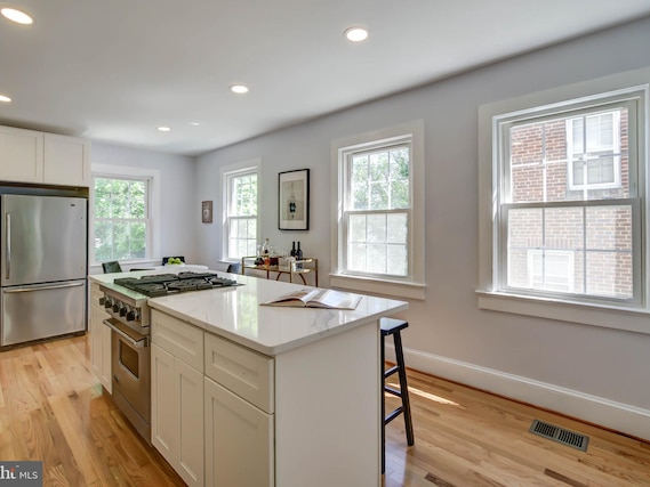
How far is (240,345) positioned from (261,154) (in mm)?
3595

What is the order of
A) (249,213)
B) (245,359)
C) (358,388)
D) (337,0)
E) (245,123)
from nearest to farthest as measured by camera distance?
1. (245,359)
2. (358,388)
3. (337,0)
4. (245,123)
5. (249,213)

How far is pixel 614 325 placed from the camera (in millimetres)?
2055

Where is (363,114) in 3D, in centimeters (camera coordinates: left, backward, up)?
(-38, -331, 125)

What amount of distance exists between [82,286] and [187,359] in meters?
3.52

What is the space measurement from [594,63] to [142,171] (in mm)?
5347

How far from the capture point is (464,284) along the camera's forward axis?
267 centimetres

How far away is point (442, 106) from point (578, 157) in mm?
1050

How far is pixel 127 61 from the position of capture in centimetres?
247

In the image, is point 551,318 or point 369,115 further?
point 369,115

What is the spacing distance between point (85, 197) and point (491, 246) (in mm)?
4566

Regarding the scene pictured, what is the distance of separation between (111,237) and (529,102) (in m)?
5.28

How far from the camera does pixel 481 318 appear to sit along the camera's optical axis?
102 inches

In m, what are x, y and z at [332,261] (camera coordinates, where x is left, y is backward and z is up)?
(-0.09, -3.60, -0.19)

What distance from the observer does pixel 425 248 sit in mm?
2882

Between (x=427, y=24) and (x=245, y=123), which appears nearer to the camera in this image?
(x=427, y=24)

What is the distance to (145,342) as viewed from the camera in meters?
1.85

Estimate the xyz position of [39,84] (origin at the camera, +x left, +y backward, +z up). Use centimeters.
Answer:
(238, -287, 132)

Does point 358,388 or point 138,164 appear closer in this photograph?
point 358,388

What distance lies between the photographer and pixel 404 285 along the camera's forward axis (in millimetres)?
2995

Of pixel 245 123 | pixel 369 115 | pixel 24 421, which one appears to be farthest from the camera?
pixel 245 123

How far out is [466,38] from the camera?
217cm

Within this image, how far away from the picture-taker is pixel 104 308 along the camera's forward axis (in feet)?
7.92
